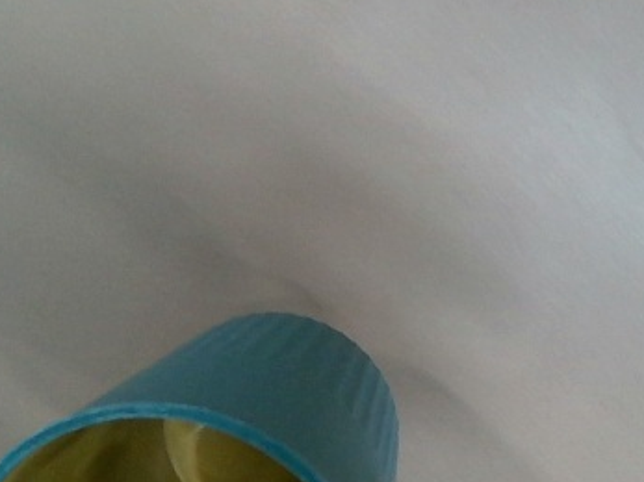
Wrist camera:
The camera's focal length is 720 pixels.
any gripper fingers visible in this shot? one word No
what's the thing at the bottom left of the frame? It looks like a teal-blue cup with ribbed sides.
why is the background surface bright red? It isn't red, it's a pale grey or whitish surface.
Need depth of the spot at pixel (451, 323) from the camera. Tell me briefly. About 25.2 centimeters from the camera.
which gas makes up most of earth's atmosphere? Nitrogen
